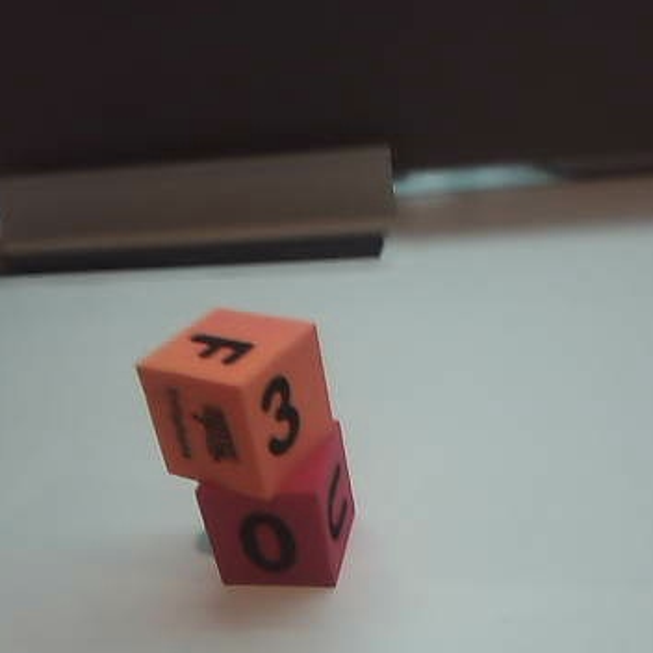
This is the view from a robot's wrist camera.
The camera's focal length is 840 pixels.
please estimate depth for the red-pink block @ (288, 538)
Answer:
0.338 metres
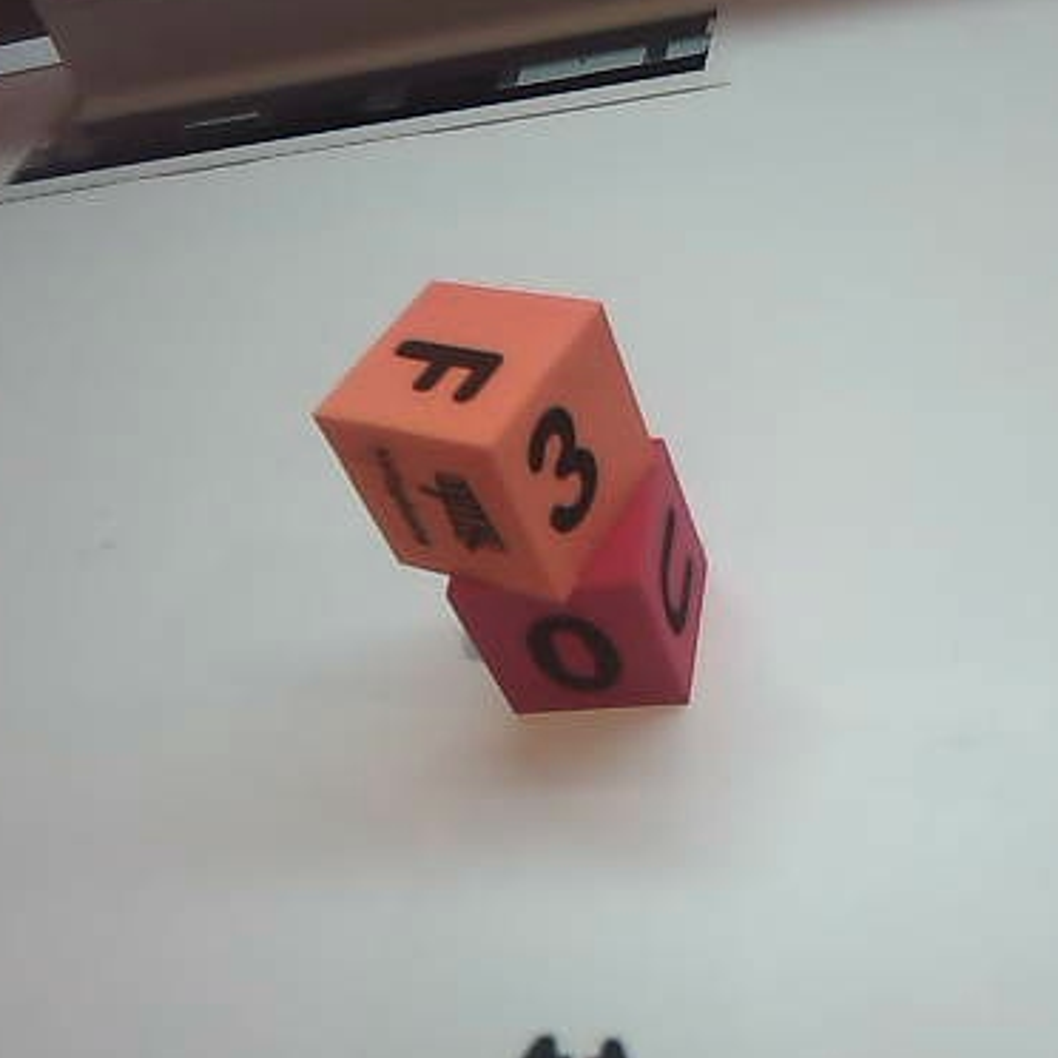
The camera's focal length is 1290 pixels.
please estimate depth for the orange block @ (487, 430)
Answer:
0.274 metres
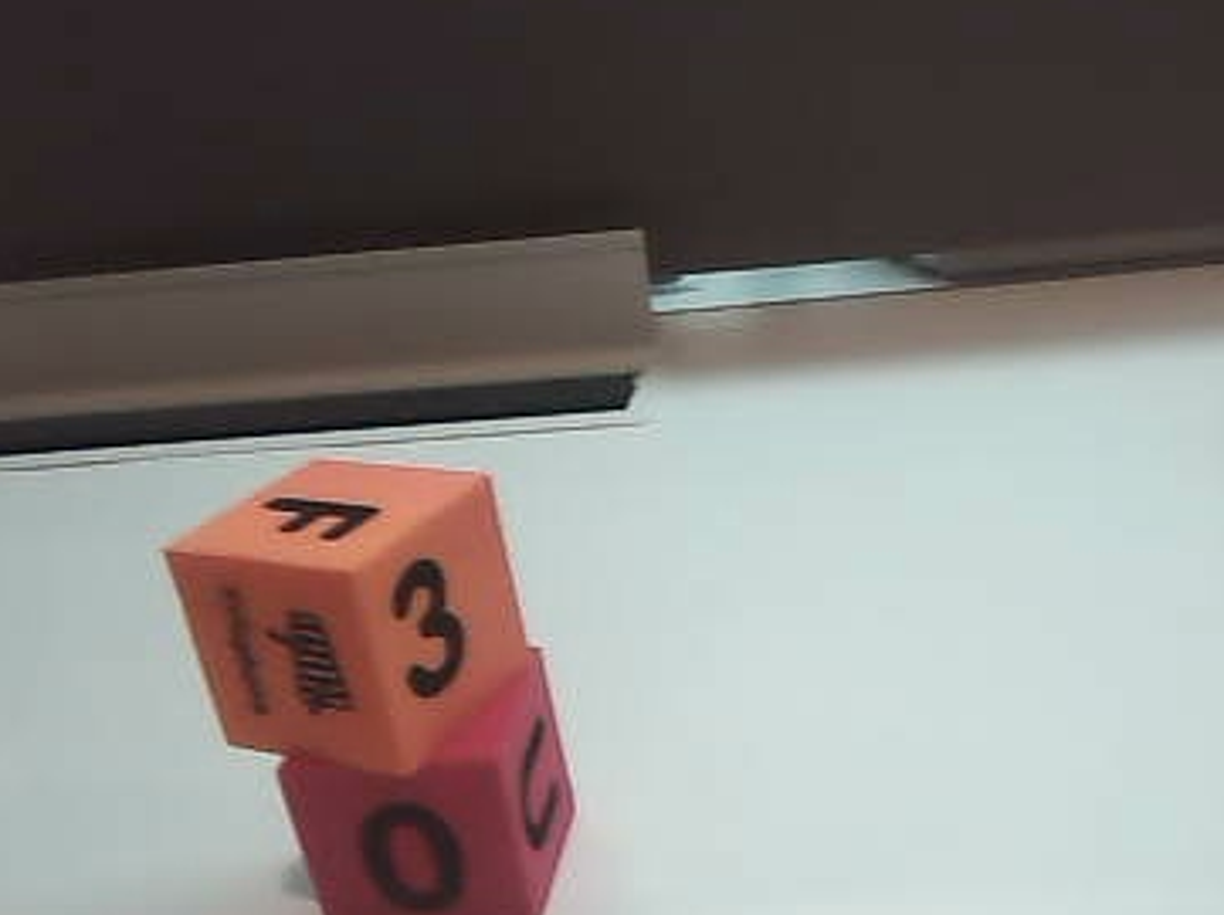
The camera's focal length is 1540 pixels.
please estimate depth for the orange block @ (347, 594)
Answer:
0.315 metres
